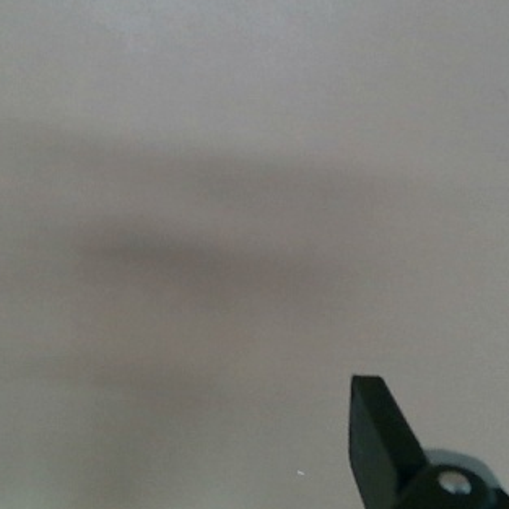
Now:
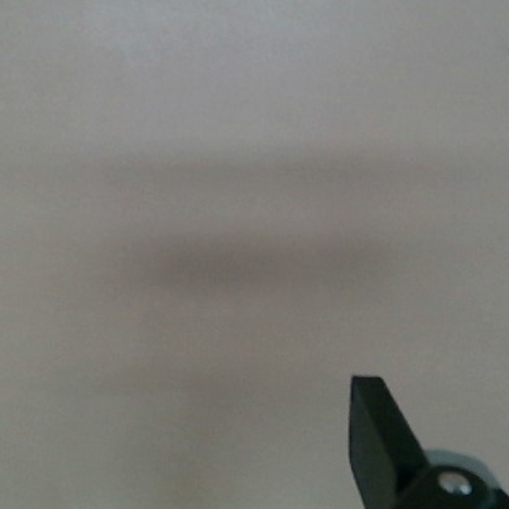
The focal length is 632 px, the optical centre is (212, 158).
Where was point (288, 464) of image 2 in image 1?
[225, 472]
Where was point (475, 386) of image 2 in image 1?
[419, 415]
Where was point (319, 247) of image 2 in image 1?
[290, 261]
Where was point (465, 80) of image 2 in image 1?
[459, 116]
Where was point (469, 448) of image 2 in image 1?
hidden
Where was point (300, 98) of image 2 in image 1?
[295, 108]
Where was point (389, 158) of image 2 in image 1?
[373, 181]
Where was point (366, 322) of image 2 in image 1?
[325, 341]
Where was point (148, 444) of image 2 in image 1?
[86, 438]
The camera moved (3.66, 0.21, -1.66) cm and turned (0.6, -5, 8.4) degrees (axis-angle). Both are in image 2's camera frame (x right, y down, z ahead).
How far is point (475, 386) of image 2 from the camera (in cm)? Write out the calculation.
Match in image 1: (419, 415)
Lens distortion: small
Corrected for the turn = (419, 415) rotated by (-0.6, 5, -8.4) degrees = (521, 394)
Parallax in x = 521 - 475 = 46 px
Pixels from centre = 521 - 212 = 309 px
Depth = (focal length · move right - pixels from centre · move ahead) / parallax = (632 · 3.66 - 309 · (-1.66)) / 46 = (2313.12 - (-512.94)) / 46 = 2826.06 / 46 = 61.4 cm
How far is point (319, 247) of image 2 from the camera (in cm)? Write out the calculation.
Match in image 1: (290, 261)
Lens distortion: small
Corrected for the turn = (290, 261) rotated by (-0.6, 5, -8.4) degrees = (362, 253)
Parallax in x = 362 - 319 = 43 px
Pixels from centre = 362 - 212 = 150 px
Depth = (focal length · move right - pixels from centre · move ahead) / parallax = (632 · 3.66 - 150 · (-1.66)) / 43 = (2313.12 - (-249)) / 43 = 2562.12 / 43 = 59.6 cm
